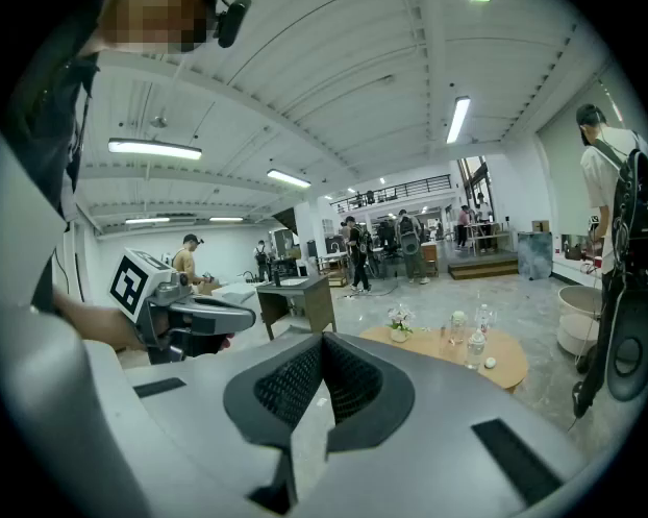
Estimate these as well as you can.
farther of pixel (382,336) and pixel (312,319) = pixel (312,319)
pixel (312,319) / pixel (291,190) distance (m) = 3.71
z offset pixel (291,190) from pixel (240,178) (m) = 1.17
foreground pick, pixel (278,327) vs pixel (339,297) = pixel (278,327)
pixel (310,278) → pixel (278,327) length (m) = 1.08
